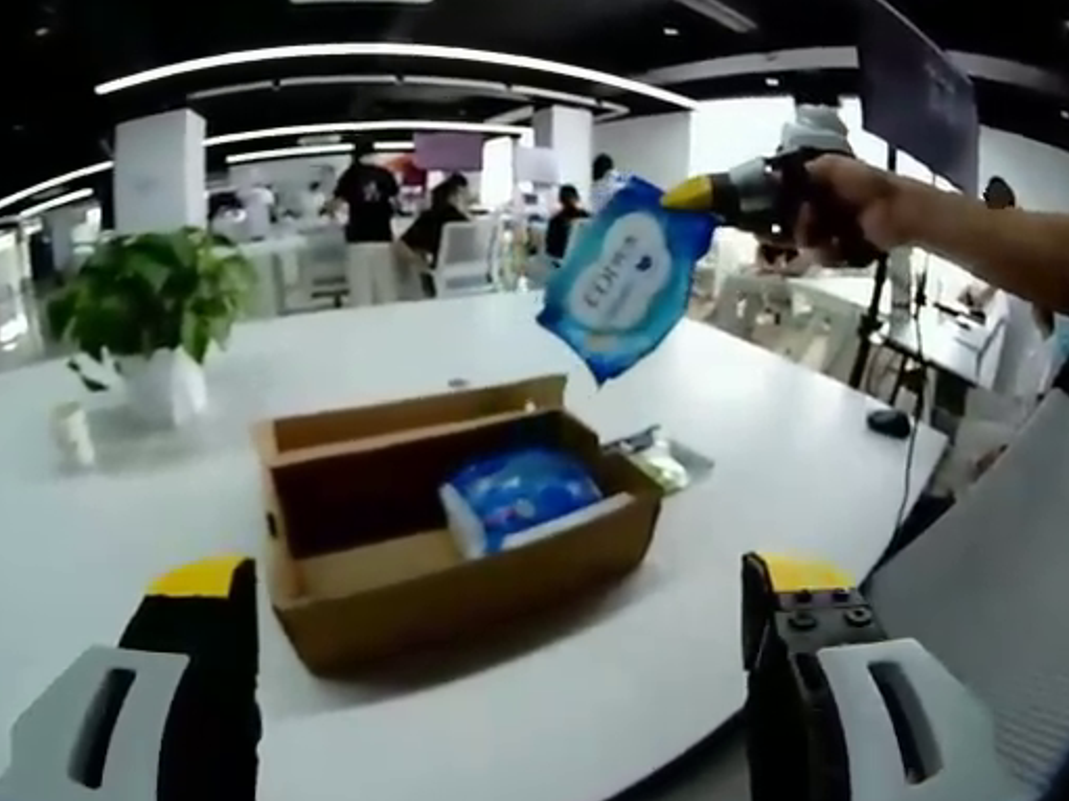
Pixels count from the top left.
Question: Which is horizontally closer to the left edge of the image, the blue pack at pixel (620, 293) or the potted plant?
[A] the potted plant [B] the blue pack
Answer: A

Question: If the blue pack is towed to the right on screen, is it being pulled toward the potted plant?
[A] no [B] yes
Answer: A

